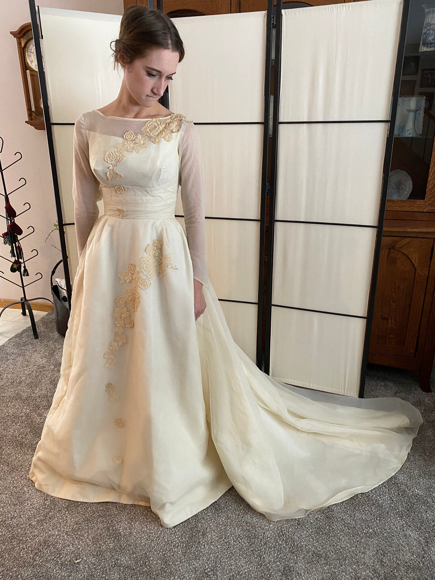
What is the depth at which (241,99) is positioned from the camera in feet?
5.90

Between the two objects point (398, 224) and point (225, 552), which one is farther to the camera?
point (398, 224)

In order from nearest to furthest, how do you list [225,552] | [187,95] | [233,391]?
[225,552] → [233,391] → [187,95]

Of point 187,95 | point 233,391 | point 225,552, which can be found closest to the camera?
point 225,552

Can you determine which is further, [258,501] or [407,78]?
[407,78]

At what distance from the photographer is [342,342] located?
1.98m

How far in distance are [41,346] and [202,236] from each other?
1692mm

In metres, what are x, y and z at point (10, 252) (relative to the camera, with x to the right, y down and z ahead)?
(-1.47, -0.26, 2.97)

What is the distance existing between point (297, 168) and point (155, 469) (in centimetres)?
133

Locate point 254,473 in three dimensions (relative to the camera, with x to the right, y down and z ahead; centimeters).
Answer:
(13, 64, 145)

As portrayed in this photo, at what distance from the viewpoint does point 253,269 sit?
2.01 metres

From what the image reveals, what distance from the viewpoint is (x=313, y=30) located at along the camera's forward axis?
5.42ft

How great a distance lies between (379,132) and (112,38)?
117cm

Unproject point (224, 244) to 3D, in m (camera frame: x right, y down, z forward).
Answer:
(0.03, -0.22, 2.01)

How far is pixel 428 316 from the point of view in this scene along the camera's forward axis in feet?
6.74

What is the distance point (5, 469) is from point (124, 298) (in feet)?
2.91

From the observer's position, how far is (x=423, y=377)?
6.93 feet

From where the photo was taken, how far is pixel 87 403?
4.73 feet

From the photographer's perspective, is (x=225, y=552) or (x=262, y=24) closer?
(x=225, y=552)

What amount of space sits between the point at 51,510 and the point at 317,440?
3.31ft

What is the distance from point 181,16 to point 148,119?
1.11m

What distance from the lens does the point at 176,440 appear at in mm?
1415

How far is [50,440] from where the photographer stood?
154 cm
